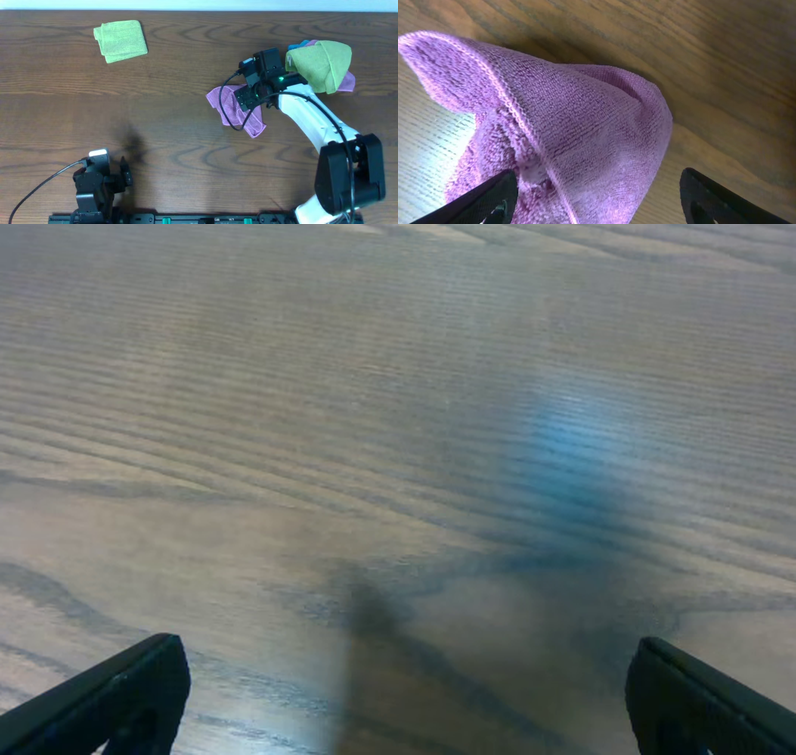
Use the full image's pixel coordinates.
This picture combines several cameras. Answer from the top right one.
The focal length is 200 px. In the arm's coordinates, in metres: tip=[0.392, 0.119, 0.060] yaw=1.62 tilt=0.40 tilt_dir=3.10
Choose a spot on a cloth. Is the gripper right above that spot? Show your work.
Cloth: pixel (578, 124)
Spot straight below the gripper: (594, 179)
Offset right in the picture: about -0.008 m
Offset up in the picture: about 0.027 m
Picture right, in the arm's axes = (cos(yaw), sin(yaw)) = (cos(1.62), sin(1.62)) = (-0.049, 0.999)
Picture up, in the arm's axes = (-sin(yaw), cos(yaw)) = (-0.999, -0.049)
Move = offset right * picture right + offset up * picture up = -0.008 * (-0.049, 0.999) + 0.027 * (-0.999, -0.049) = (-0.027, -0.009) m
Goal = tip + move = (0.392, 0.119) + (-0.027, -0.009) = (0.365, 0.110) m
Distance to move = sqrt((-0.027)^2 + (-0.009)^2) = 0.028 m
Lined up (within 0.02 m)? 0.028 >= 0.02, so no
